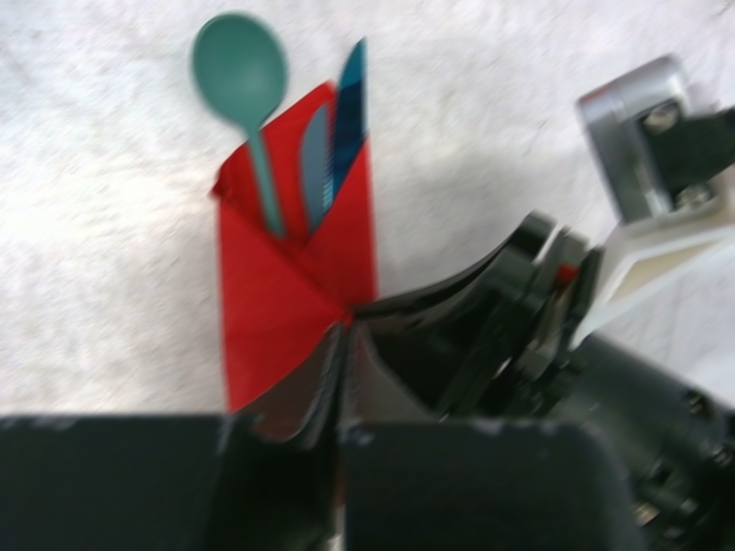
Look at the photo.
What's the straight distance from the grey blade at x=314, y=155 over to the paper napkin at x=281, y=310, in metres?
Best guess: 0.084 metres.
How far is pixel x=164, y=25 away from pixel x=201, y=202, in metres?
Roughly 0.079 metres.
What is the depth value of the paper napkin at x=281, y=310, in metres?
It's roughly 0.182 metres from the lens.
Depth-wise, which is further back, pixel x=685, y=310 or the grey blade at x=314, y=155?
It's pixel x=685, y=310.
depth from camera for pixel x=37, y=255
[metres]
Maybe 0.194 metres.
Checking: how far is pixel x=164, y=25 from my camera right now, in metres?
The camera is 0.199 metres from pixel x=164, y=25.
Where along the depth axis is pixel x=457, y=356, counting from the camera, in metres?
0.148 metres.
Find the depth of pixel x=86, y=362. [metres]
The depth is 0.204 metres.
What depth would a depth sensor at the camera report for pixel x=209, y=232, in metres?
It's 0.214 metres away.
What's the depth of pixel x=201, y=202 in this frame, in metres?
I'd say 0.212 metres.
